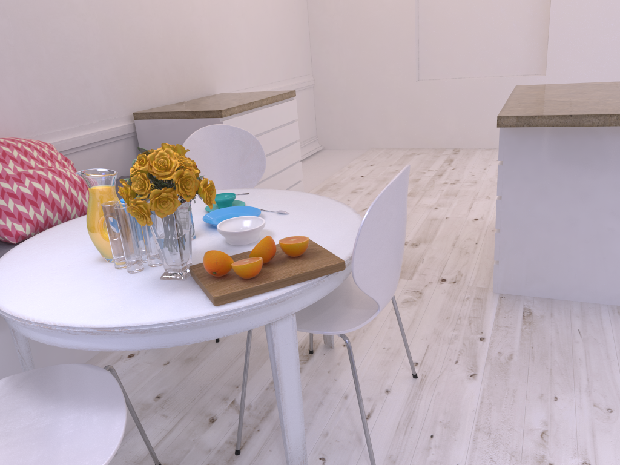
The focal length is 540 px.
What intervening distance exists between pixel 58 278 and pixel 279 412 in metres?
0.70

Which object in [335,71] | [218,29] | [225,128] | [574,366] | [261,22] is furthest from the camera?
[335,71]

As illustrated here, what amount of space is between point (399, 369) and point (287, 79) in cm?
402

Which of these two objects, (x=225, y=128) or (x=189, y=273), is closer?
(x=189, y=273)

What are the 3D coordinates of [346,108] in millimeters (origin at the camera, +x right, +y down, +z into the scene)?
(405, -1376, 5938)

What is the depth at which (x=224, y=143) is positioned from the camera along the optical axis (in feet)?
8.48

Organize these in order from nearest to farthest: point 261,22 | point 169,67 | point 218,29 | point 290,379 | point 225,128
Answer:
1. point 290,379
2. point 225,128
3. point 169,67
4. point 218,29
5. point 261,22

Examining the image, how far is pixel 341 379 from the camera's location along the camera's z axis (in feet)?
6.49

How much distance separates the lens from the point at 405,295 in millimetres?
2569

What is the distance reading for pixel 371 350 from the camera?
7.03 feet

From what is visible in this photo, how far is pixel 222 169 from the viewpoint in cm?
260

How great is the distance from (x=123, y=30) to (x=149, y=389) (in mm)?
2305

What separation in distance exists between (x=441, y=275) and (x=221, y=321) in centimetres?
175

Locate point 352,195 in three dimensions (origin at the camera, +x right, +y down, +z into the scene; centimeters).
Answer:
(34, -29, 425)

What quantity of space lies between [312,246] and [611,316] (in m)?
1.51

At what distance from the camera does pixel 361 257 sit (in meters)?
1.37

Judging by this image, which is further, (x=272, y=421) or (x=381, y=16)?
(x=381, y=16)

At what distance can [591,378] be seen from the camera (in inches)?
73.7

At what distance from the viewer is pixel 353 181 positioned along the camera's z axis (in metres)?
4.67

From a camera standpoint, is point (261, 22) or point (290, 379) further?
point (261, 22)

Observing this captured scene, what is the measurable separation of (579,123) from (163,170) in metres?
1.59

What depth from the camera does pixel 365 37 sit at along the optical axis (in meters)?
5.60

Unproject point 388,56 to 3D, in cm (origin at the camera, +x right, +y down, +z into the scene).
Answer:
(81, -183, 557)
